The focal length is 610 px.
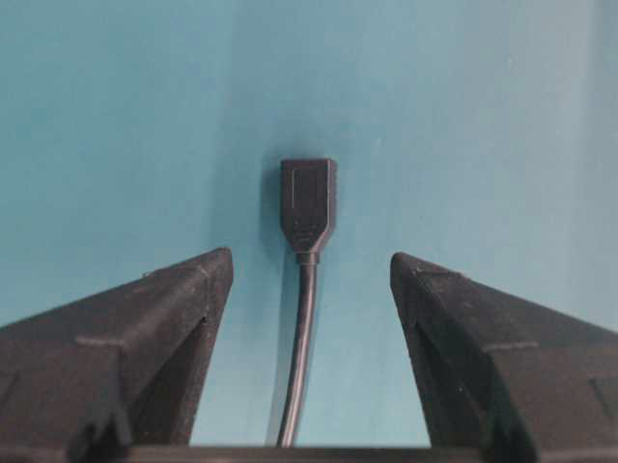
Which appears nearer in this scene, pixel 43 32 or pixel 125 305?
pixel 125 305

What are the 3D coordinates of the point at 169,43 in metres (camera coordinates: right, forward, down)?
(-0.047, 0.223, -0.067)

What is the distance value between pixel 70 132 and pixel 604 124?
7.66 inches

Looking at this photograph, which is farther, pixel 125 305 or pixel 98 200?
pixel 98 200

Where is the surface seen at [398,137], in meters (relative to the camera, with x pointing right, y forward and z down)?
(0.036, 0.224, -0.033)

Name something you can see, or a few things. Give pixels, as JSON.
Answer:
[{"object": "thin cable", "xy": [300, 358]}]

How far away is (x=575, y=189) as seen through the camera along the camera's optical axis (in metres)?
0.224

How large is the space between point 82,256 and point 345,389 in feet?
0.354

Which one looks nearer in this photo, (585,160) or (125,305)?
(125,305)

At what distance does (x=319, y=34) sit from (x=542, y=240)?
4.36 inches

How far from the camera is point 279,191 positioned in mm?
224

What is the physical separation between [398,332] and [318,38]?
111 mm

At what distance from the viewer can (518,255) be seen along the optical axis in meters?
0.225

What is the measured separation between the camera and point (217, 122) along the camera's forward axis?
224 mm

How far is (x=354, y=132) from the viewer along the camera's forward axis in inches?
8.81

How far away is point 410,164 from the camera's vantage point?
224 millimetres

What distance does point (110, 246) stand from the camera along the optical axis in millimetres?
224

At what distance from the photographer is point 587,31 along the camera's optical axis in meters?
0.222
